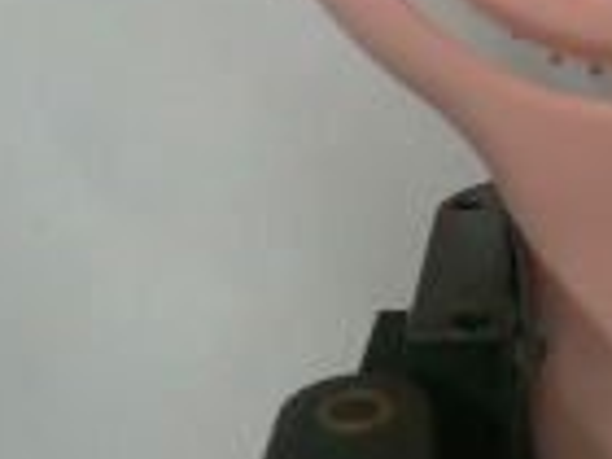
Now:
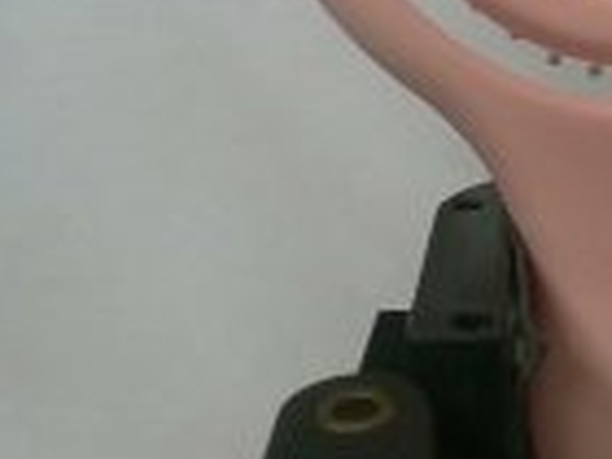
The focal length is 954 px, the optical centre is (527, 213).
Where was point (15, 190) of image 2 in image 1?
out of view
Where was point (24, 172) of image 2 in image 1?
out of view
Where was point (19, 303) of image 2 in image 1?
out of view
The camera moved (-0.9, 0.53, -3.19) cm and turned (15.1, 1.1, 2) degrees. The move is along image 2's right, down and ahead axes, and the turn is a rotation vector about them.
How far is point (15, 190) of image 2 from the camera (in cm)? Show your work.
Same point in image 1: out of view, so can't triangulate
Estimated depth ~ 21.1 cm
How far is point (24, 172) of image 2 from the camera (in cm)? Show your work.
Same point in image 1: out of view, so can't triangulate
Estimated depth ~ 21.4 cm
